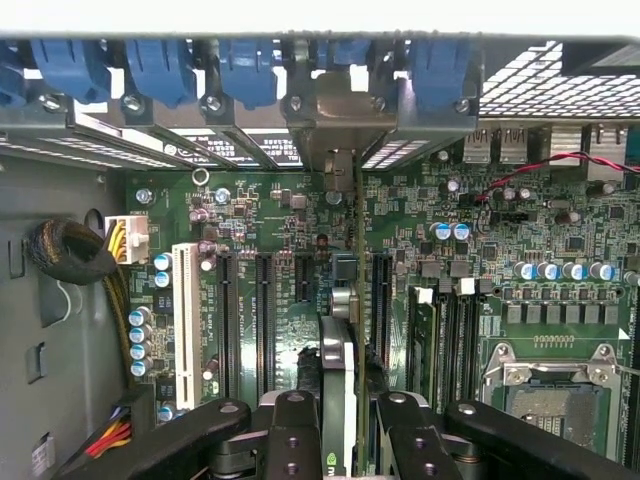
Along the viewing direction, how far away is the spot at (596, 393) (cm)? Just the number. Answer: 21.4
How far apart, point to point, are the spot at (95, 217) and the spot at (596, 393) (cm)? Just the number. Answer: 28.1
Measure the spot at (628, 351) to the spot at (46, 285), straight line. [cm] Just the number. Answer: 28.8
Please determine how far apart the spot at (589, 263) and the spot at (616, 282) are. [cm] Just the number. Answer: 1.8
I'm trying to figure out how much farther back the spot at (95, 217) is than the spot at (46, 285). Any idea (cm)? Just the number. Answer: 3.4
Is it the case that the spot at (551, 148) is closer to the camera than the spot at (589, 263)? Answer: yes
